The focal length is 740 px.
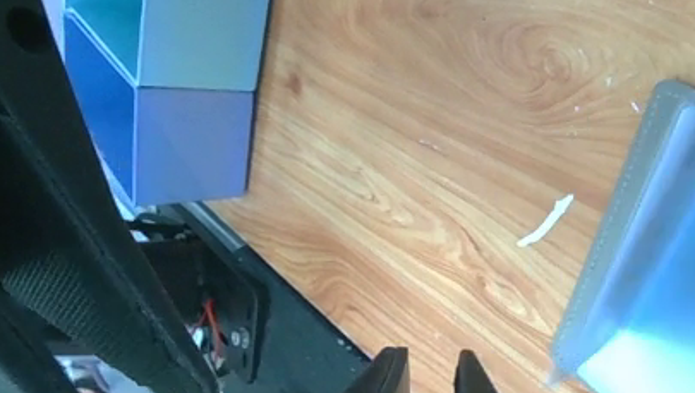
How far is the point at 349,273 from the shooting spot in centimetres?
39.2

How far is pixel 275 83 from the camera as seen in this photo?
456 millimetres

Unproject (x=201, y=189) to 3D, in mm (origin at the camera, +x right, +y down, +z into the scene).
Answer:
(-89, -3, 486)

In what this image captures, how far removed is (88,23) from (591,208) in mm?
395

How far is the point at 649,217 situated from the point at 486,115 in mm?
96

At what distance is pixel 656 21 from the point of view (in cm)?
22.3

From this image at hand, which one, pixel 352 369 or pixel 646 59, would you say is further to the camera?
pixel 352 369

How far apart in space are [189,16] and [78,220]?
0.313 m

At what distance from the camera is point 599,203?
0.244m

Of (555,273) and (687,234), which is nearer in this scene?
(687,234)

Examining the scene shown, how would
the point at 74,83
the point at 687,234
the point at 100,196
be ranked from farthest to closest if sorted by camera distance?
1. the point at 74,83
2. the point at 687,234
3. the point at 100,196

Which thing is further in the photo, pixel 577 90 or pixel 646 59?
pixel 577 90

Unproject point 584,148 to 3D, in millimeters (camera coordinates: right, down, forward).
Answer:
(82, -17, 249)

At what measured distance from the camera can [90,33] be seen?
1.713 feet

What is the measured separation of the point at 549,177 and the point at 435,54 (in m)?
0.087

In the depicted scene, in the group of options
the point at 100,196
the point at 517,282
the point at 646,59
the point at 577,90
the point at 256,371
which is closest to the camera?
the point at 100,196

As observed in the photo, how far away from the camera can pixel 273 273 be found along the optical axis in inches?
18.73

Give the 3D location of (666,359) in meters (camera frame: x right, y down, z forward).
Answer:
(0.095, 0.048, 0.206)

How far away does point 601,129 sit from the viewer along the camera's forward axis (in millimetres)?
243

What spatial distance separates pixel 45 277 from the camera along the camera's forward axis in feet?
0.500

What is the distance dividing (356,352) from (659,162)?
8.78 inches

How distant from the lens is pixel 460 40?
12.05 inches

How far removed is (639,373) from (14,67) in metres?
0.181
